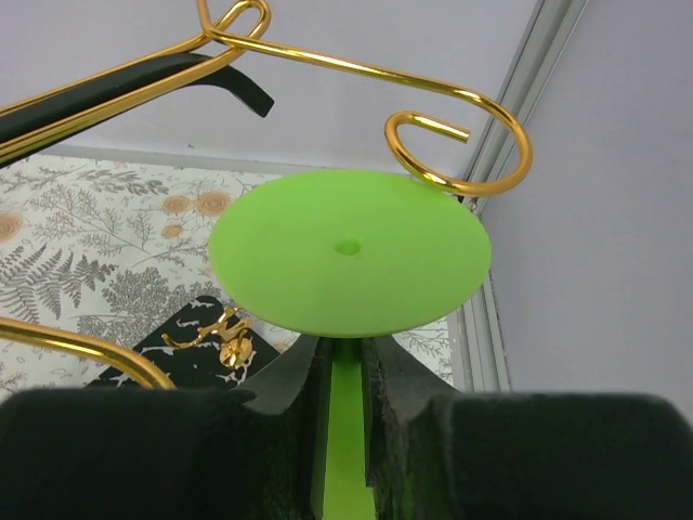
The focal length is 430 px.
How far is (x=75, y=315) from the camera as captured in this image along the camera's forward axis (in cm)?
38.9

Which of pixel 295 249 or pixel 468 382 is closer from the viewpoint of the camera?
pixel 295 249

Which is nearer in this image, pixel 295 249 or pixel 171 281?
pixel 295 249

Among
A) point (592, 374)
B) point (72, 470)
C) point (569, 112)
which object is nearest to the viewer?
point (72, 470)

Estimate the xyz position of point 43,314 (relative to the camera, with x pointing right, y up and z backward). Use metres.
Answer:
(-0.283, -0.046, -0.387)

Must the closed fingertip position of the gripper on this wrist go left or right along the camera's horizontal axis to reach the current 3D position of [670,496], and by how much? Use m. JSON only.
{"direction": "right", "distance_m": 0.023}

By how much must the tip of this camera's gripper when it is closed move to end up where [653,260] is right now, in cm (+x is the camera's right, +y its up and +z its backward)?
(19.1, 2.1, -11.4)

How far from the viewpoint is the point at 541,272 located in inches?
15.69

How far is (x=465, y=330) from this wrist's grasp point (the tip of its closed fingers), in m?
0.316

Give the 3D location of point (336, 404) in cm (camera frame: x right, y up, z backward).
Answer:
(-0.4, -3.9, -11.9)

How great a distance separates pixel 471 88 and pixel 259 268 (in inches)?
16.93

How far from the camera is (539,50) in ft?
1.293

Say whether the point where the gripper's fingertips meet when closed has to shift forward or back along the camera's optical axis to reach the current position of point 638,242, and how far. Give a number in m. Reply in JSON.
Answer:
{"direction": "forward", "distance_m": 0.127}

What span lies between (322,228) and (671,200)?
244 millimetres

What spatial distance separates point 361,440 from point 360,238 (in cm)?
5.6

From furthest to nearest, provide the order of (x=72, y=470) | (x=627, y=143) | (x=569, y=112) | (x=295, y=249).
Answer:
(x=569, y=112), (x=627, y=143), (x=295, y=249), (x=72, y=470)

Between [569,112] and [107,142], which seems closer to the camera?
[569,112]

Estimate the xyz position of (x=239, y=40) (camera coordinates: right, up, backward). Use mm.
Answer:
(-43, 87, -163)

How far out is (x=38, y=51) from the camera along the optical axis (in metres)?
0.434

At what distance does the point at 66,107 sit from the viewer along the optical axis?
13.4 centimetres

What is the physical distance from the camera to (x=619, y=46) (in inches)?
12.06

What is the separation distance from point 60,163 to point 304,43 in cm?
32.4

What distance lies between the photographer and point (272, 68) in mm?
444

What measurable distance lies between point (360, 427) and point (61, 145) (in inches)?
22.45

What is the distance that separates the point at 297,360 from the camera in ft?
0.317

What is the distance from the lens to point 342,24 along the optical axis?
0.405 metres
